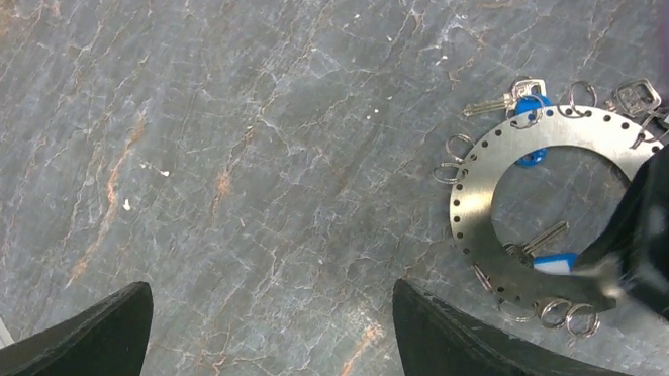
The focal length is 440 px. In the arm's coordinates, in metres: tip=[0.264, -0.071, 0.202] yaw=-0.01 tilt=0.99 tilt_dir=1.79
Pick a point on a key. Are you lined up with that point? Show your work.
Key: at (522, 252)
Where the gripper would land, going straight down: (354, 275)
Error right in the picture ≈ 0.116 m
Error up in the picture ≈ 0.015 m
Picture right, in the arm's axes = (cos(yaw), sin(yaw)) = (cos(-0.01), sin(-0.01)) = (1.000, -0.010)
Picture up, in the arm's axes = (-sin(yaw), cos(yaw)) = (0.010, 1.000)
Move = error right · picture right + error up · picture up = 0.116 · (1.000, -0.010) + 0.015 · (0.010, 1.000) = (0.116, 0.014) m
Goal = tip + move = (0.264, -0.071) + (0.116, 0.014) = (0.380, -0.057) m
Length of the move = √(0.116² + 0.014²) = 0.117 m
Lined up (within 0.02 m)? 0.117 ≥ 0.02, so no
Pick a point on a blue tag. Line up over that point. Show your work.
Blue tag: at (529, 103)
Where the gripper would land, going straight down: (354, 275)
Error right in the picture ≈ 0.123 m
Error up in the picture ≈ 0.117 m
Picture right, in the arm's axes = (cos(yaw), sin(yaw)) = (cos(-0.01), sin(-0.01)) = (1.000, -0.010)
Picture up, in the arm's axes = (-sin(yaw), cos(yaw)) = (0.010, 1.000)
Move = error right · picture right + error up · picture up = 0.123 · (1.000, -0.010) + 0.117 · (0.010, 1.000) = (0.124, 0.116) m
Goal = tip + move = (0.264, -0.071) + (0.124, 0.116) = (0.388, 0.045) m
Length of the move = √(0.124² + 0.116²) = 0.170 m
Lined up before the move (within 0.02 m)? 0.170 ≥ 0.02, so no
